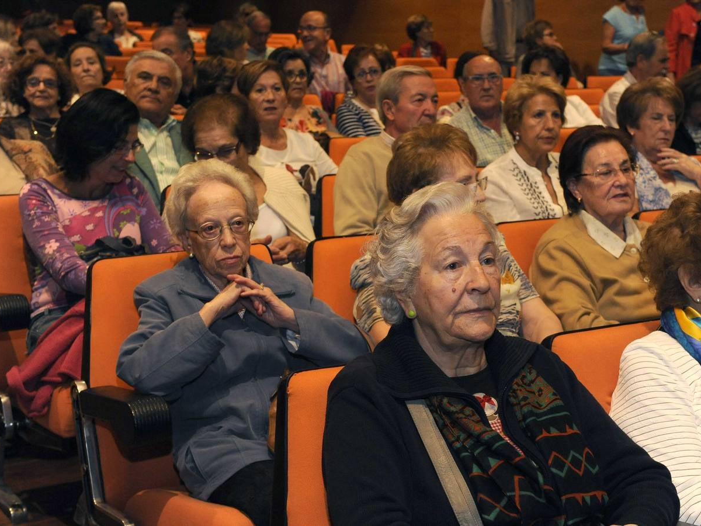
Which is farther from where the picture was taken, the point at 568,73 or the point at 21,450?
the point at 568,73

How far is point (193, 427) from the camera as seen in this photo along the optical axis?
2.04m

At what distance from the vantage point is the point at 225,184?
7.41ft

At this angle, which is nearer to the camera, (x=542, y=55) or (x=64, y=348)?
(x=64, y=348)

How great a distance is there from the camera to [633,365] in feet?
5.82

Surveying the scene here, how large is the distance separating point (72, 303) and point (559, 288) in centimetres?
141

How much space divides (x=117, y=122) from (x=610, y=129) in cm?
149

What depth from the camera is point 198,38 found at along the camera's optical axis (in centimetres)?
956

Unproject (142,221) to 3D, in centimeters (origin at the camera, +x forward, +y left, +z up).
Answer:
(288, 64, 13)

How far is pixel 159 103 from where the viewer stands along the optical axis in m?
3.82

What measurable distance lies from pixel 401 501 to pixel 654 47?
5.00 m

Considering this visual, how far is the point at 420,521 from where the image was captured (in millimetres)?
1489

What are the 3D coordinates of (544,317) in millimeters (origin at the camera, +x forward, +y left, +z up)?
(2450, -511, -143)

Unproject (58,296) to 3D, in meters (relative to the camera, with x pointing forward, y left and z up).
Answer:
(2.73, 0.86, -0.10)

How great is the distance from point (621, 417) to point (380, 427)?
1.72ft

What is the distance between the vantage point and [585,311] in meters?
2.46

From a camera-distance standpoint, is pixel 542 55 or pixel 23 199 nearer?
pixel 23 199

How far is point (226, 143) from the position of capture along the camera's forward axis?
3.01 meters

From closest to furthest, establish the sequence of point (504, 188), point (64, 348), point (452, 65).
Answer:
point (64, 348)
point (504, 188)
point (452, 65)

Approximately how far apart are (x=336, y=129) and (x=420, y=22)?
4.08 meters

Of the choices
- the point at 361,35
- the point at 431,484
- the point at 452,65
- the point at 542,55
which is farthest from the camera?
the point at 361,35

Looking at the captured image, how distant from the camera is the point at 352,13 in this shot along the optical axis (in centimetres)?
1192

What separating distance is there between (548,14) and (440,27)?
136cm
